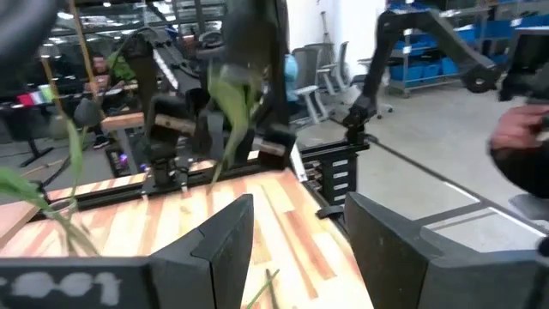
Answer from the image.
**Question:** Q: distance between point 407,186 and point 113,166, in m? Tell me briefly.
**Answer:** Estimated: 2.560 m.

**Question:** In the actual world, point 174,66 is how far from point 222,295, in m? Tell me briefly.
**Answer:** 0.521 m or so.

**Question:** How far away from the viewer does point 462,109 sit, in m? Tell me briefly.
**Answer:** Roughly 3.936 m.

**Question:** Is the separation between point 140,58 and the camera under 0.5 m?
**Answer:** No

**Question:** Please compare point 222,295 and point 113,166 and say which is nearer to the camera. Tell me briefly.
**Answer:** It looks like point 222,295 is nearer.

